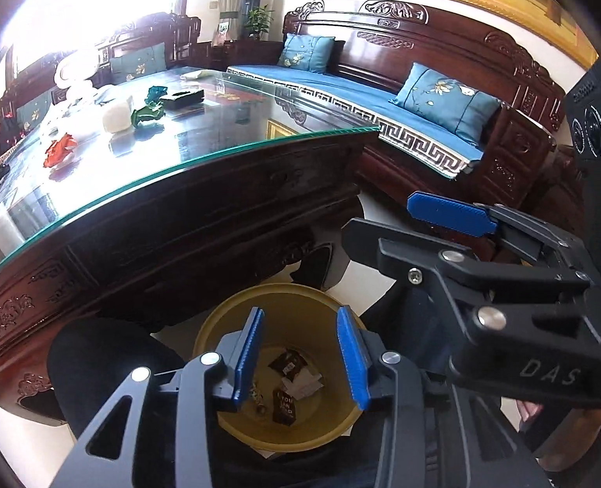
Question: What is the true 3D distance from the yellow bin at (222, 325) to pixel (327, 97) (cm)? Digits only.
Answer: 94.3

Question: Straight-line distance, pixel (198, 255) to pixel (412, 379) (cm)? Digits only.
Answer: 31.5

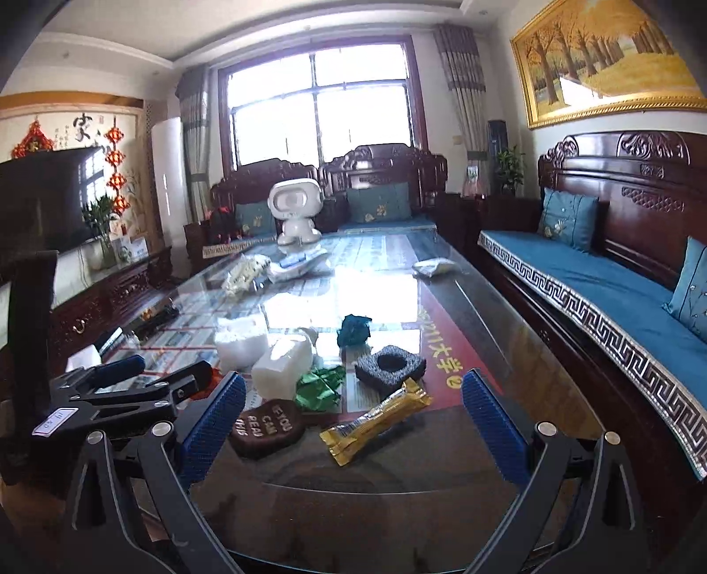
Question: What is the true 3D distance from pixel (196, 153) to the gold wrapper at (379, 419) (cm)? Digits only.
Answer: 292.8

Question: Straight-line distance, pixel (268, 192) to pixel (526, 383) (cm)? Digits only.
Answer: 246.4

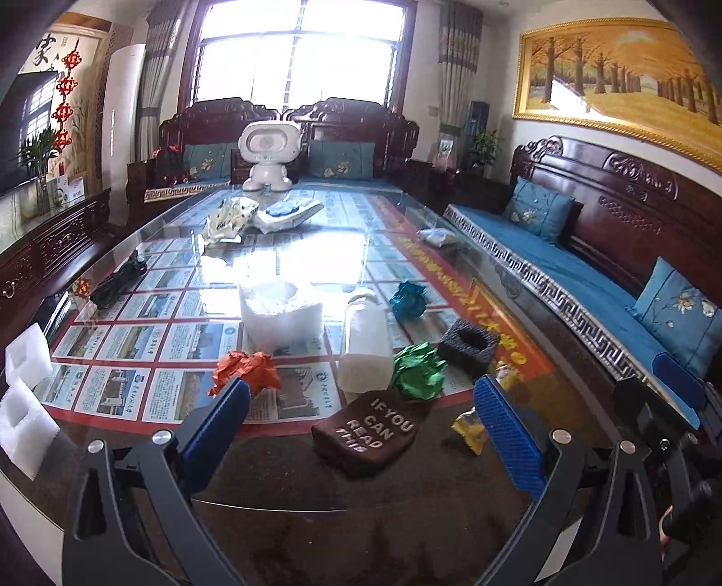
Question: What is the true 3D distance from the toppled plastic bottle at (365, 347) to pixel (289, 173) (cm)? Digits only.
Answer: 174.4

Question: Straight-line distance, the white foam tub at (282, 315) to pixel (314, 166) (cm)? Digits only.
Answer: 197.2

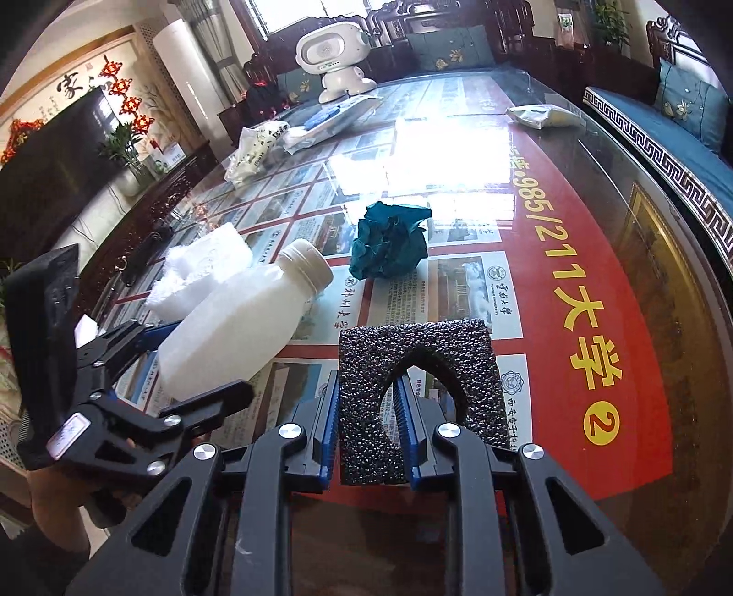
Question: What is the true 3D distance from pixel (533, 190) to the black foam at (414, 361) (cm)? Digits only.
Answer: 21.6

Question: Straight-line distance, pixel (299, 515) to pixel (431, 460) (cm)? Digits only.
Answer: 10.4

